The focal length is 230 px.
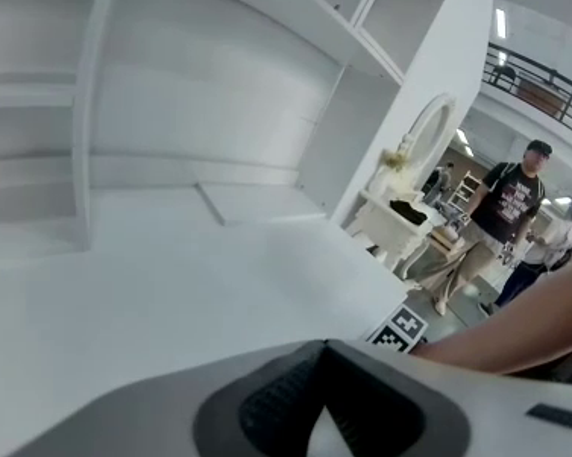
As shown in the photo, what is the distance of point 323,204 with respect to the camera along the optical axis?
825mm

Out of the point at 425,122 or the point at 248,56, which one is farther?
the point at 425,122

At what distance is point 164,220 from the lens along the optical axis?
498mm

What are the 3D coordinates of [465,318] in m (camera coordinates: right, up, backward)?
(1.951, -1.006, -1.962)

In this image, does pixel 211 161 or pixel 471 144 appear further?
pixel 471 144

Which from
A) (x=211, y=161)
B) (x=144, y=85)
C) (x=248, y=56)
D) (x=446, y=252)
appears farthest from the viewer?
(x=446, y=252)

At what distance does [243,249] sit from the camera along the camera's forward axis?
51.9cm

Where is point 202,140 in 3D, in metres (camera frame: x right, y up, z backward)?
(-0.234, 0.242, -0.607)

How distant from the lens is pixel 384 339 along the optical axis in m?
0.345

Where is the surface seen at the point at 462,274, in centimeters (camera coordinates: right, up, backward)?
(152.0, -40.1, -161.7)

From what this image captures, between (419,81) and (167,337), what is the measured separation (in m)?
1.443

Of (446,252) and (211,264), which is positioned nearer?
(211,264)

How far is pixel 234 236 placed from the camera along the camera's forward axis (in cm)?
54.6

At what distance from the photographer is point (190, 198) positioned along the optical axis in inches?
23.71

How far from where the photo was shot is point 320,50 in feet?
1.988

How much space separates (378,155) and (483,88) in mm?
3315

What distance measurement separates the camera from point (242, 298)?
16.09 inches

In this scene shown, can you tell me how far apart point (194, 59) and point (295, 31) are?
11.01 inches

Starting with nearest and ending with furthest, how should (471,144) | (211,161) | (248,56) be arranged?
(248,56)
(211,161)
(471,144)

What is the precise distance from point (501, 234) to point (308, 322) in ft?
5.845

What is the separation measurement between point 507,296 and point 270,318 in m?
2.999

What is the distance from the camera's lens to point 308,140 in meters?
0.834

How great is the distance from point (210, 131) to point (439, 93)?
56.89 inches
